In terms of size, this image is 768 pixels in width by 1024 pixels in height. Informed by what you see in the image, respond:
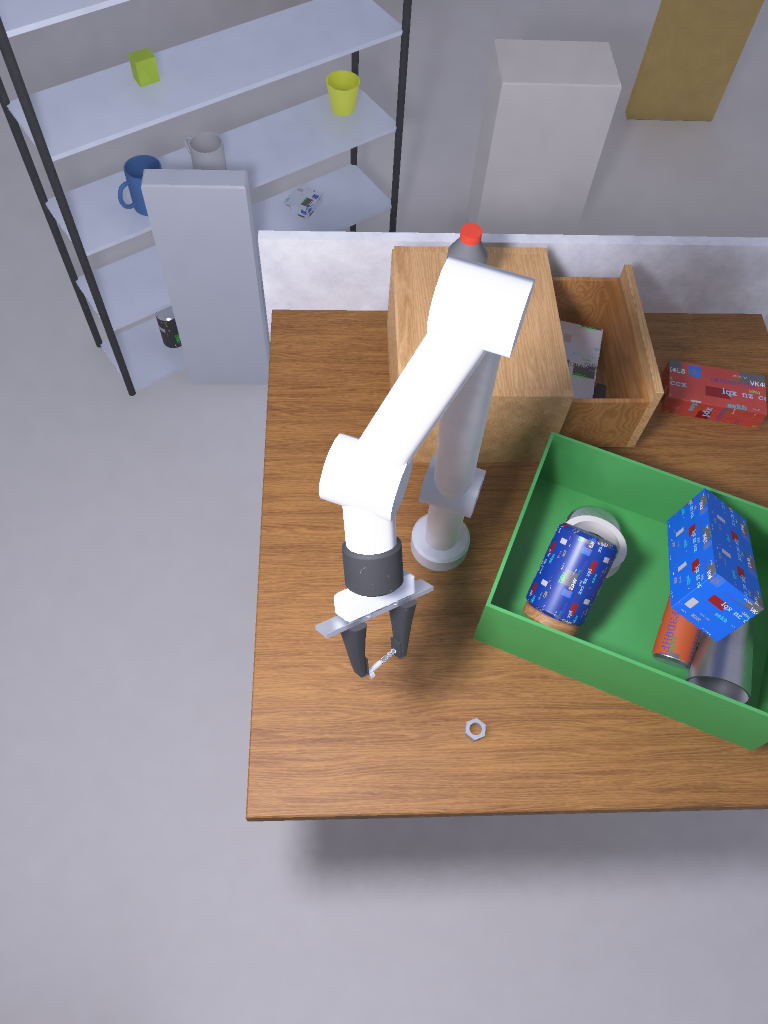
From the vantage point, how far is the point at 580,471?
4.033 ft

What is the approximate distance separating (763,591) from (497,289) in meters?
0.798

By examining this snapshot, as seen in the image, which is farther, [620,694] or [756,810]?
[756,810]

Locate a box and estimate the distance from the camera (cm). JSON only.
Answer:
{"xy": [712, 566], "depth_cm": 96.1}

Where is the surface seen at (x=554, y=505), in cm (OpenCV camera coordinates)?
(26.6, -1.0, 126.1)

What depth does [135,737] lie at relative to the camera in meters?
1.794

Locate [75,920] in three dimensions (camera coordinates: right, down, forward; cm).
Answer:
(-61.5, 81.5, 161.4)

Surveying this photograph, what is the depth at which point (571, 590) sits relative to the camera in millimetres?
1050

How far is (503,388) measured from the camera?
115.6cm

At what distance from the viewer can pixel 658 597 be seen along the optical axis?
119.1cm

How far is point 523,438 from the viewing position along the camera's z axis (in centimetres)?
124.3

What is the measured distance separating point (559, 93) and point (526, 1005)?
7.009ft

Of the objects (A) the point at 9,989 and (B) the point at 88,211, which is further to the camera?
(B) the point at 88,211

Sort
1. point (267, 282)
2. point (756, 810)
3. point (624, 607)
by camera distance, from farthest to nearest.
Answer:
point (756, 810) > point (267, 282) > point (624, 607)

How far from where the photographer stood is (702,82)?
2.838 m

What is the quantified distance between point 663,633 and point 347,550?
54.3 cm

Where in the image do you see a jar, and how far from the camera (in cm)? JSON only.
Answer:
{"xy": [569, 579], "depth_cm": 105.0}

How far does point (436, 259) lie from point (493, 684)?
2.165ft

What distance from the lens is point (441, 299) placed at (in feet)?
2.100
